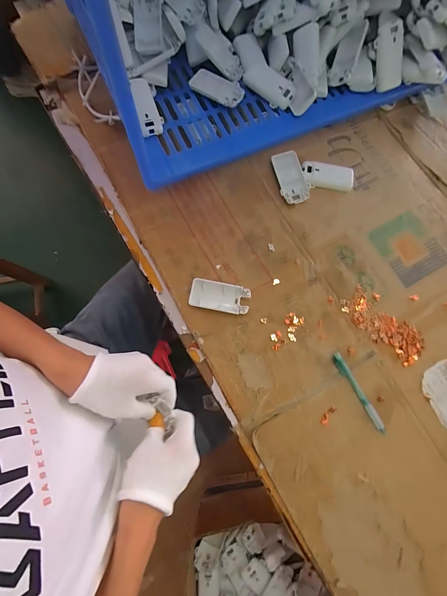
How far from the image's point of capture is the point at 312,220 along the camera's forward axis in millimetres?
477

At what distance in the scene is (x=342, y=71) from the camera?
49.0 centimetres

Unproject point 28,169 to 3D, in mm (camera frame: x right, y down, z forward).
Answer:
(-1005, -660, 1420)

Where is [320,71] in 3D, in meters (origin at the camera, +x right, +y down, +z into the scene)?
(0.168, -0.393, 0.478)

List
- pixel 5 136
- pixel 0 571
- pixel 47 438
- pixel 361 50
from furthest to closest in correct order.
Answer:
pixel 5 136 > pixel 361 50 > pixel 47 438 > pixel 0 571

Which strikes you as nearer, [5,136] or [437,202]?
[437,202]

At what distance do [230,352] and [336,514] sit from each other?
265mm

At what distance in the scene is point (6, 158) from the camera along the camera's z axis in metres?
1.380

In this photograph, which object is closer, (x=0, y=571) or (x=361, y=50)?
(x=0, y=571)

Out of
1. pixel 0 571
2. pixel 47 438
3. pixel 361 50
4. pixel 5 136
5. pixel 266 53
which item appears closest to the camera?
pixel 0 571

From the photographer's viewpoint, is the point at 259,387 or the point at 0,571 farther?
the point at 259,387

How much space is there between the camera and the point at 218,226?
47.7cm

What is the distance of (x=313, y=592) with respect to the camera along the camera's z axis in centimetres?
53.0

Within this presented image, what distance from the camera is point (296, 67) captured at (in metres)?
0.481

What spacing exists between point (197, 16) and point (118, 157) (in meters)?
0.274

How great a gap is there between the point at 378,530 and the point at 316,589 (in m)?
0.282

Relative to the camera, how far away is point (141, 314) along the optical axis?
0.545 meters

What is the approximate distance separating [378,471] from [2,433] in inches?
17.89

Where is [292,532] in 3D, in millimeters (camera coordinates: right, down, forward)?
(96, 327, 385)

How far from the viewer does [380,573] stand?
374 millimetres

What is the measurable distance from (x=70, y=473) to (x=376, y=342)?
1.425 feet

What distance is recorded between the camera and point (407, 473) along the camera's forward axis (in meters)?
0.396

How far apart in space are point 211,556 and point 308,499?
12.44 inches
